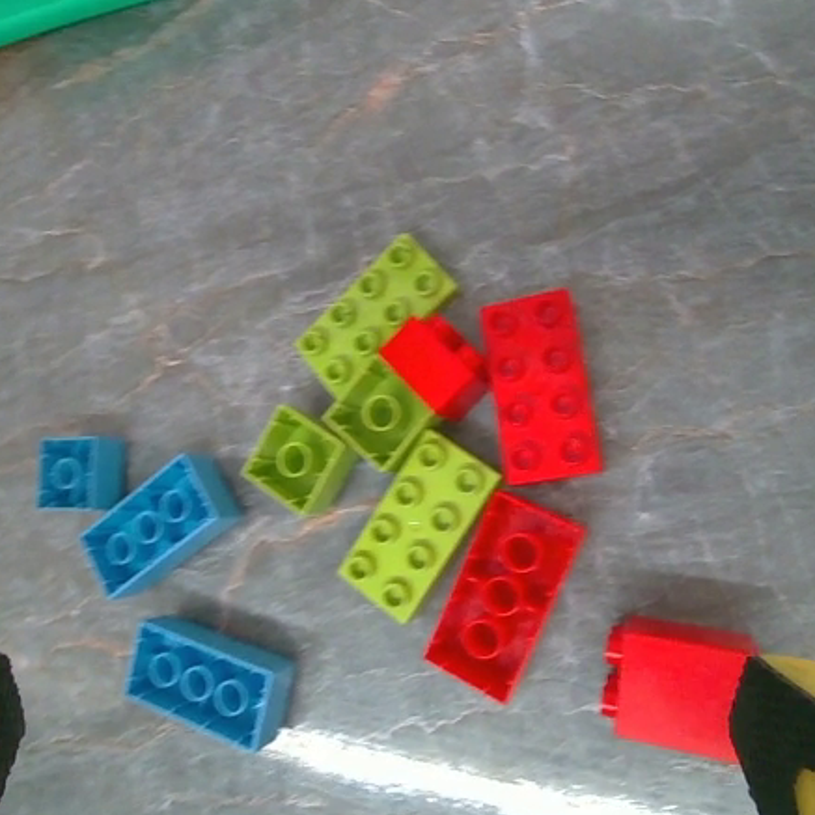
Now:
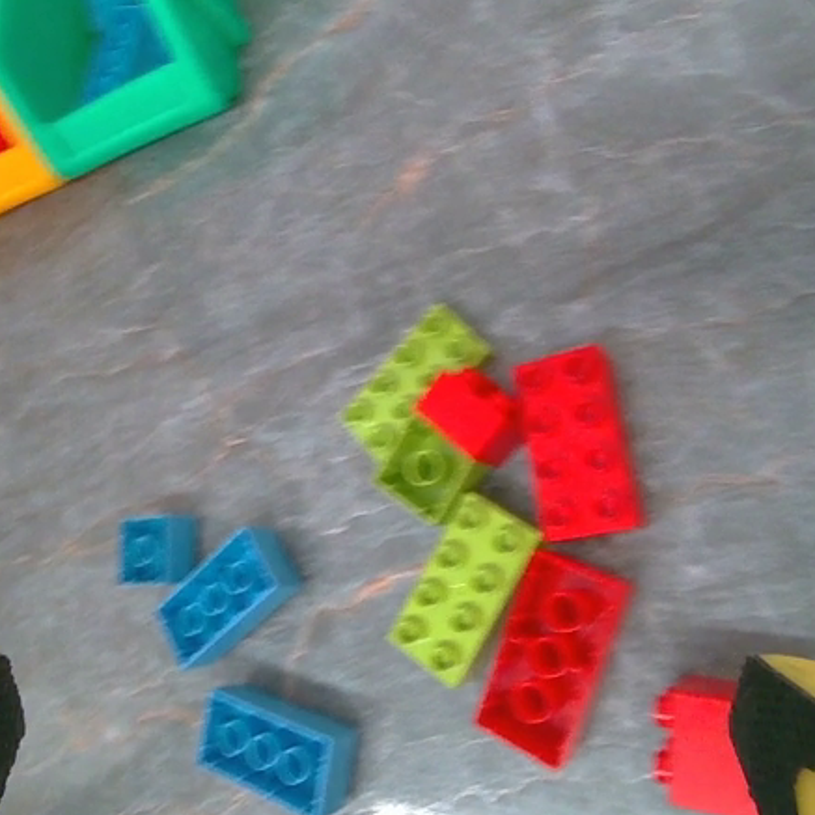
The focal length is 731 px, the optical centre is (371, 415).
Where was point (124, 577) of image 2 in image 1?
[41, 501]
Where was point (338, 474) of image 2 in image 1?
[286, 403]
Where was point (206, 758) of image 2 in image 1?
[133, 689]
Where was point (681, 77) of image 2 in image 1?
[672, 20]
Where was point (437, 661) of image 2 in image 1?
[388, 597]
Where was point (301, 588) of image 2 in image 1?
[240, 519]
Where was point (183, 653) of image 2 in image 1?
[110, 582]
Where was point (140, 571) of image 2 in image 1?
[61, 495]
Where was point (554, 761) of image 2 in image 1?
[503, 696]
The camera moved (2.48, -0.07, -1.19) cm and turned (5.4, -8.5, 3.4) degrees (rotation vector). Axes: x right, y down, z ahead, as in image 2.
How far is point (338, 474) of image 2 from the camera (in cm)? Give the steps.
In image 1: (286, 403)
Lens distortion: small
Without the rotation = (286, 403) rotated by (-5.4, 8.5, -3.4) degrees = (396, 474)
Disparity in x = 396 − 338 = 58 px
Pixels from centre = 396 − 371 = 25 px
Depth = (focal length × move right − pixels from centre × move ahead) / disparity = (731 × 2.48 − 25 × (-1.19)) / 58 = (1812.88 − (-29.75)) / 58 = 1842.63 / 58 = 31.8 cm
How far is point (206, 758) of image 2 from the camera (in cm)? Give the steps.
In image 1: (133, 689)
Lens distortion: small
Without the rotation = (133, 689) rotated by (-5.4, 8.5, -3.4) degrees = (260, 770)
Disparity in x = 260 − 206 = 54 px
Pixels from centre = 260 − 371 = -111 px
Depth = (focal length × move right − pixels from centre × move ahead) / disparity = (731 × 2.48 − (-111) × (-1.19)) / 54 = (1812.88 − 132.09) / 54 = 1680.79 / 54 = 31.1 cm
